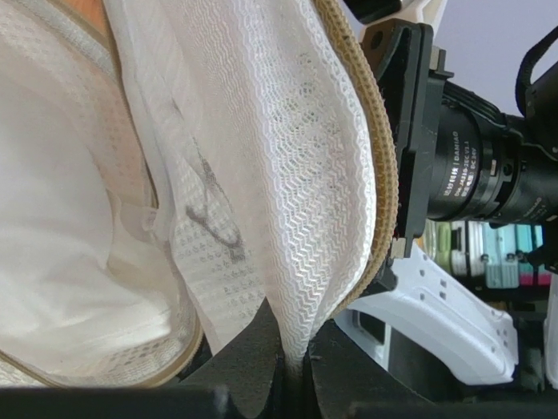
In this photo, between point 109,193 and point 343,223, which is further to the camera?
point 109,193

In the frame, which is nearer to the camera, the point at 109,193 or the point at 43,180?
the point at 43,180

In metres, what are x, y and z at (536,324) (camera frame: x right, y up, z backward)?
(0.244, -0.108, -0.477)

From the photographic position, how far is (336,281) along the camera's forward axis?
0.107m

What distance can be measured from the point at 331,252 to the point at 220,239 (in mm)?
86

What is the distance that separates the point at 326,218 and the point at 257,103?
1.08 inches

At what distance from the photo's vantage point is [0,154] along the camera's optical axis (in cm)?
26.1

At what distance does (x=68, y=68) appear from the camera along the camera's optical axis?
0.273 m

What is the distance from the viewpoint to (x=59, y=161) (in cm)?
27.9

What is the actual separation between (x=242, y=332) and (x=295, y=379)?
0.082 ft

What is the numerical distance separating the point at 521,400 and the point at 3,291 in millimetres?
406

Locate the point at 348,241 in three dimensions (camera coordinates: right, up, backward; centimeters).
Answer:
(1.5, -0.7, -10.8)

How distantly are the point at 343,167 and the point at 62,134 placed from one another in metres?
0.219

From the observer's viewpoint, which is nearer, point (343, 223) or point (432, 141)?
point (343, 223)

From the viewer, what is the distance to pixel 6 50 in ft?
0.846

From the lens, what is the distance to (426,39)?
0.674 ft

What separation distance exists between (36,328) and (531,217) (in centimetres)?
26.0

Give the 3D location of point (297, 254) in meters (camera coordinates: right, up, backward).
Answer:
(0.004, -0.009, -0.106)

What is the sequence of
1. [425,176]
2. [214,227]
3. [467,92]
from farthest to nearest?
[467,92]
[425,176]
[214,227]

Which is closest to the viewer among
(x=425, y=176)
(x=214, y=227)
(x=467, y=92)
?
(x=214, y=227)

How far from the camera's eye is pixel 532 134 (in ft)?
0.811

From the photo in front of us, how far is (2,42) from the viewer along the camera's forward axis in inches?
10.06

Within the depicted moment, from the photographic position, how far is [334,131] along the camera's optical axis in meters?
0.106
